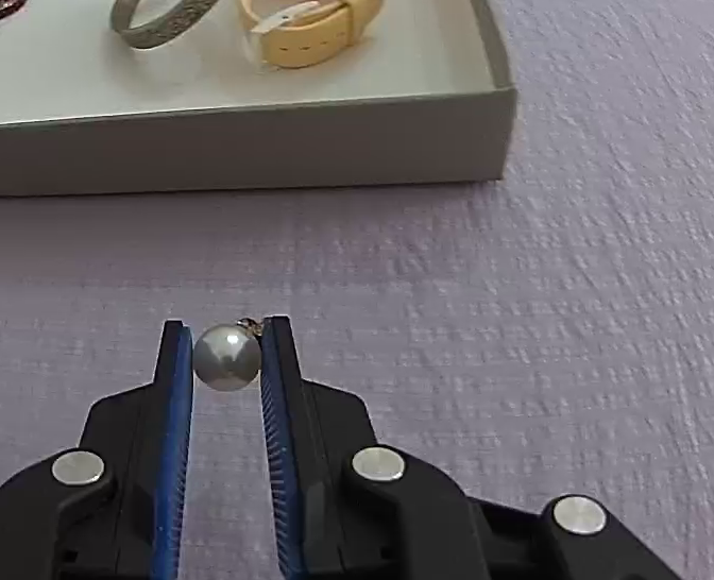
Compute the norm of the vector from point (260, 159) to point (95, 333). Give it in centimeters.
Answer: 6.8 centimeters
Compute the norm of the vector from point (572, 210) to point (509, 124). Give it in centimeters.
Answer: 3.5 centimeters
Compute the norm of the vector from point (415, 29) to point (646, 64). Give it in centimeters.
Answer: 9.3 centimeters
Find the distance between point (95, 333) and the camera. Give it in centimeters.
Answer: 17.0 centimeters
Can you tell how far point (646, 64) is from the camera, in centimeters?
Answer: 22.6 centimeters
Given point (415, 29) and point (260, 159), return the one closer to the camera.
Answer: point (260, 159)
Which of point (572, 210) or point (656, 73) is the shorter distance from the camera?
Answer: point (572, 210)
Please tell me the depth of point (509, 124) as seen from the camera. Give it in centimeters.
Answer: 17.5 centimeters
